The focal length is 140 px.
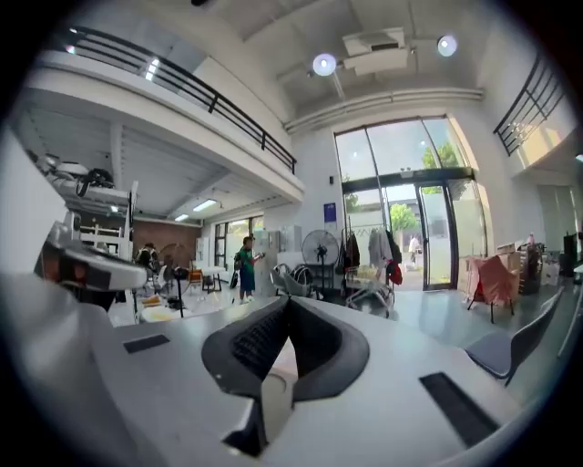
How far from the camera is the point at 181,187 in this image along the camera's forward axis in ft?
9.391

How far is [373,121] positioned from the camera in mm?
2927

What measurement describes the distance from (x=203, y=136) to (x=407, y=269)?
4365 mm

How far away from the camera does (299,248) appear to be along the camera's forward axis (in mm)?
3441

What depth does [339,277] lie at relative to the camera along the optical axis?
2.957m

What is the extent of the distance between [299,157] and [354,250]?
3.039 m

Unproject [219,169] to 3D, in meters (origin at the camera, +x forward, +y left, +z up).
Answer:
(2.406, 1.442, 1.224)

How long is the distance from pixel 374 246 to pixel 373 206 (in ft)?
3.370

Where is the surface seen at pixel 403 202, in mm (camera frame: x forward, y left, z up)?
(2636, -2551, 648)

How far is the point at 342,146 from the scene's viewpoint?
3.418 metres

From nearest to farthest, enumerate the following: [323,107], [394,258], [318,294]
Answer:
[318,294]
[394,258]
[323,107]

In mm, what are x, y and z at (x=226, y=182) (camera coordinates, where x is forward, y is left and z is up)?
(2928, 1524, 1120)

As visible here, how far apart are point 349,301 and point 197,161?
3690 mm

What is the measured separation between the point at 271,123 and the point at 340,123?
191.4 centimetres

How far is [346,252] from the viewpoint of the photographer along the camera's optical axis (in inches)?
107.42

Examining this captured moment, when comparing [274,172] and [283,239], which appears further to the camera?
[283,239]

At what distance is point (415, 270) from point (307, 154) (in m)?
4.064

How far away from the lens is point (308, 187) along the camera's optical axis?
141.39 inches

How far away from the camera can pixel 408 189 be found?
8.453 feet

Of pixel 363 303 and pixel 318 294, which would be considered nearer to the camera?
pixel 318 294

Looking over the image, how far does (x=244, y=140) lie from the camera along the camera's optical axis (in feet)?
6.069

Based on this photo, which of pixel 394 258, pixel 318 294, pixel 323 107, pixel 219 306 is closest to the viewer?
pixel 318 294
